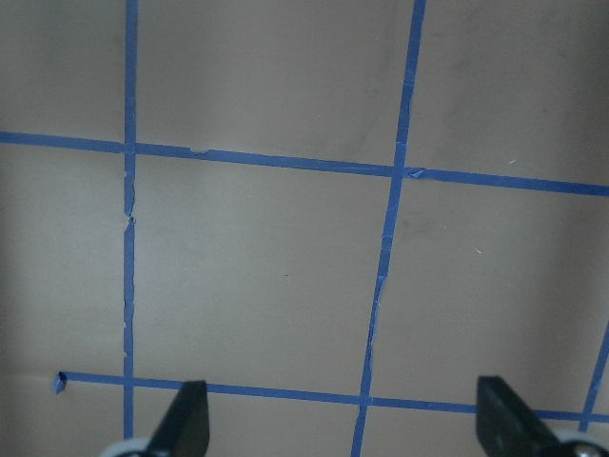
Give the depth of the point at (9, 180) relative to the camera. 40.2 cm.
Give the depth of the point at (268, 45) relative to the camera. 37.6 cm.
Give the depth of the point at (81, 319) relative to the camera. 43.4 cm.
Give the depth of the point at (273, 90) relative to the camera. 38.5 cm.
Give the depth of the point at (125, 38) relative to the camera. 37.4 cm.
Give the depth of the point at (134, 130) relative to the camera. 39.2 cm.
